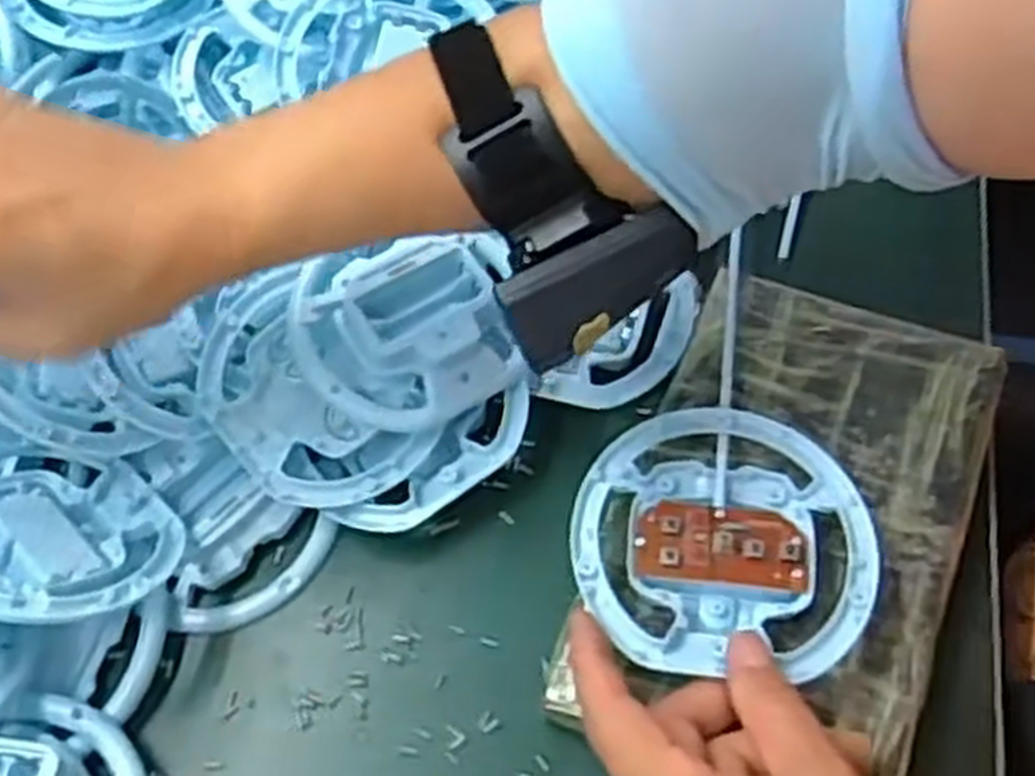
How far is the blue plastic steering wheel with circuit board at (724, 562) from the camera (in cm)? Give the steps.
Endpoints: (569, 549), (881, 551)
True size ≈ 11.4 cm
Apparent size = √((881 − 569)² + (551 − 549)²) = 312 px
Focal length ≈ 1070 px
Distance from the camera = focal length × true size ÷ apparent size = 1070 × 11.4 ÷ 312 = 39.1 cm
